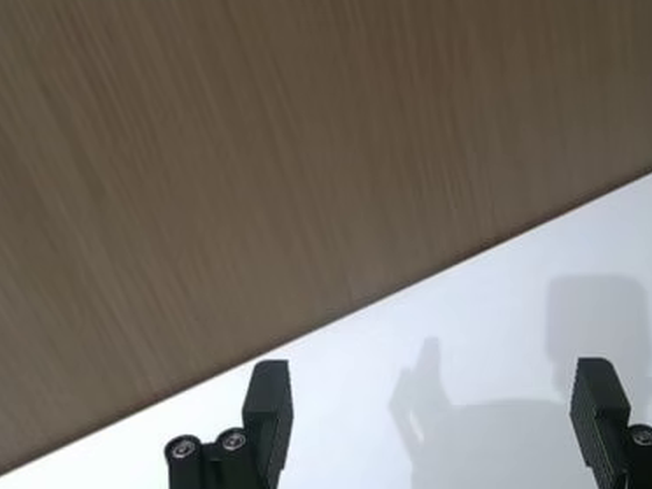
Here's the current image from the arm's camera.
**Tell me which of the spot at pixel (630, 235) and the spot at pixel (312, 444) sits nearer to the lens.**
the spot at pixel (312, 444)

**Is the spot at pixel (549, 286) out past 30 centimeters from the camera?**
yep

**How far is the spot at pixel (347, 51) from me, looking through this camera, in centimeters?**
35.4 centimeters

**What distance is the spot at pixel (293, 21) from the camera at, in centimeters?**
33.9 centimeters

**Range to the spot at pixel (169, 244), in centimeters?**
36.3 centimeters

**How much distance lies between the spot at pixel (549, 286) and the spot at pixel (293, 21), point to point, in centimeters?**
19.9 centimeters

**Tell me how far into the scene the spot at pixel (360, 395) sits, measured from the camera. Report lengths in centimeters.**
35.2 centimeters

**How far does the spot at pixel (630, 235) sit from the spot at pixel (347, 51), in centimeters?**
20.1 centimeters

